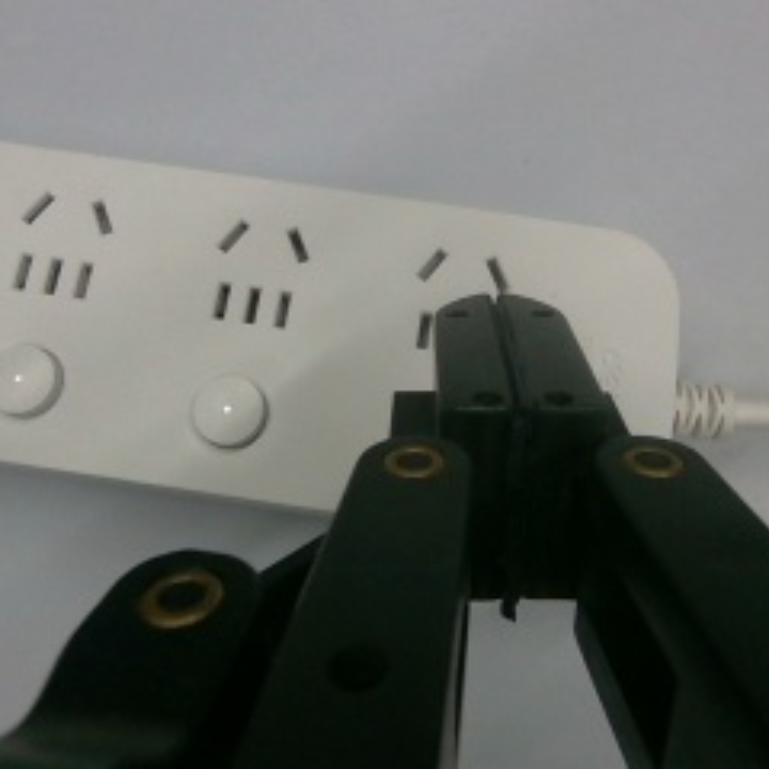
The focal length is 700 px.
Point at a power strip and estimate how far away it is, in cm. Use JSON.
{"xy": [59, 312], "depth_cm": 14.3}
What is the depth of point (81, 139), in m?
0.185
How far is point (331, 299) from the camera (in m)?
0.145
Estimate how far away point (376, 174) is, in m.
0.185
